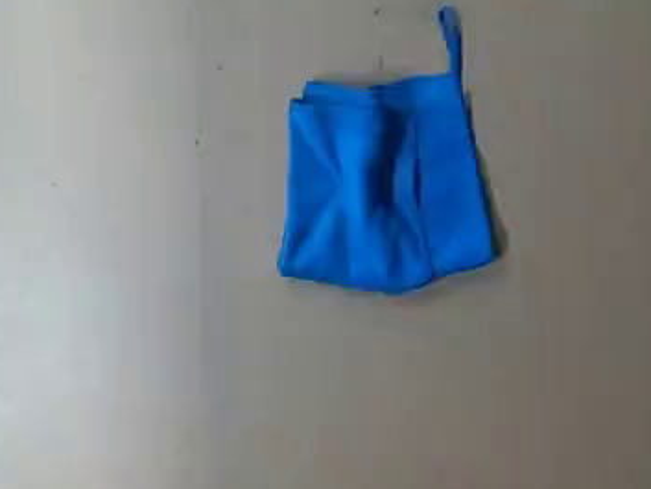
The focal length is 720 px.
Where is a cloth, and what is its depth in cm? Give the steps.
Location: (386, 202)
Edge pixels: (290, 171), (472, 142)
Apparent size = √((472 − 290)² + (171 − 142)²) = 184 px
Physical size ≈ 13.6 cm
Distance = focal length × physical size / apparent size = 720 × 13.6 / 184 = 53.2 cm
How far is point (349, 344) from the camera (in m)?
0.57
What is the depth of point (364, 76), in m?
0.52
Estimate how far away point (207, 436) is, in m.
0.59
